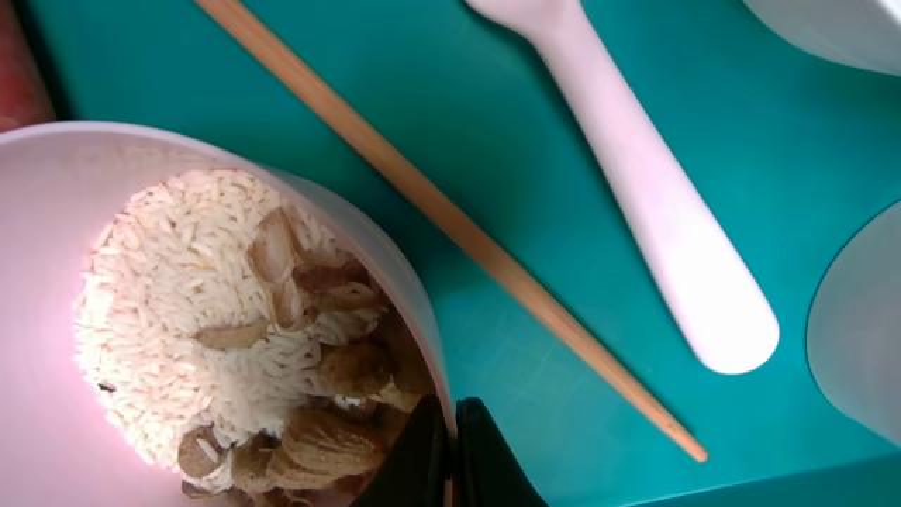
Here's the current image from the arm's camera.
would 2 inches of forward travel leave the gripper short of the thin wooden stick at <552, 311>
No.
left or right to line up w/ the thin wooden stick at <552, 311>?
Right.
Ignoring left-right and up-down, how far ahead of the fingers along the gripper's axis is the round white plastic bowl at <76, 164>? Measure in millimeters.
19 millimeters.
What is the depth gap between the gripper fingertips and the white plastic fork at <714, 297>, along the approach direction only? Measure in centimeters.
3.3 centimeters.
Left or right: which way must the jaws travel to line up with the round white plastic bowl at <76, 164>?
Left.
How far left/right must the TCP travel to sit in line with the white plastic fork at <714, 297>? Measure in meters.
Right 0.070 meters.
